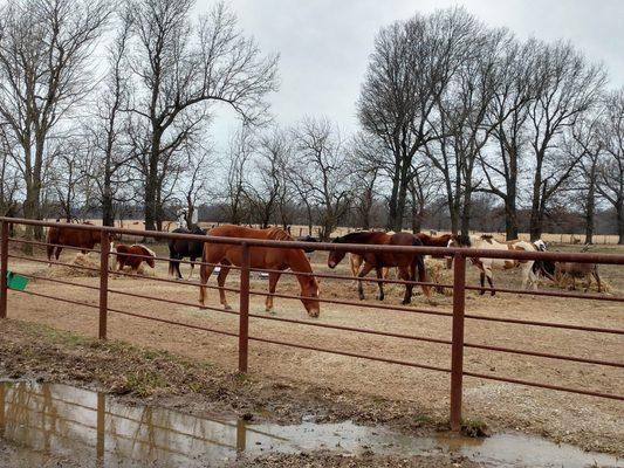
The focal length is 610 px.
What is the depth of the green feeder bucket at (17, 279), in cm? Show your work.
Endpoints: (6, 280), (29, 280)
True span: about 28.9 cm
Span in pixels = 29 - 6 = 23 px
Distance = focal length * true span / span in pixels = 610 * 28.9 / 23 = 766.5 cm
